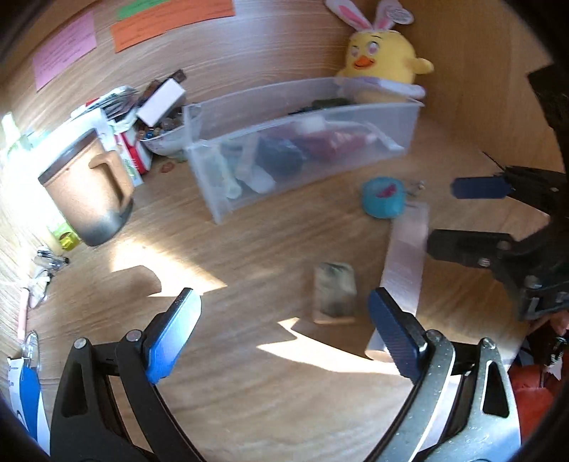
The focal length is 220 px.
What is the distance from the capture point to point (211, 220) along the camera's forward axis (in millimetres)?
194

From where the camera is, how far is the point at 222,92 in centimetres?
32.2

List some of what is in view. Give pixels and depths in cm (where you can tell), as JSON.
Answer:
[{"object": "blue tape roll", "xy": [382, 198], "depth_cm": 16.2}, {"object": "clear bin", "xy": [302, 142]}]

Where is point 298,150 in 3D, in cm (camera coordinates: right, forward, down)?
(1.2, 17.7, -6.8)

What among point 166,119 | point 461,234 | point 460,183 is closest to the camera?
point 461,234

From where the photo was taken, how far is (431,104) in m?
0.311

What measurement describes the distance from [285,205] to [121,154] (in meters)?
0.234

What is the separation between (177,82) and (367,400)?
0.440 m

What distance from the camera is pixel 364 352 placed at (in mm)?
107

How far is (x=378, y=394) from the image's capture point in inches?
3.48

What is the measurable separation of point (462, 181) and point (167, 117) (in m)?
0.354

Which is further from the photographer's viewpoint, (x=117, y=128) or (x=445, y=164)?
(x=445, y=164)

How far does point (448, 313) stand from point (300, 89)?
1.064 ft

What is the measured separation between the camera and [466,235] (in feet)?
0.279

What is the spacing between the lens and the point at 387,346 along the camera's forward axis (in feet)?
0.257

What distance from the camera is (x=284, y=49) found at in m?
0.305

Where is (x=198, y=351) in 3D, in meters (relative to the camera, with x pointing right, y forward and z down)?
(-0.055, 0.116, 0.077)

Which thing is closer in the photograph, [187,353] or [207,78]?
[187,353]
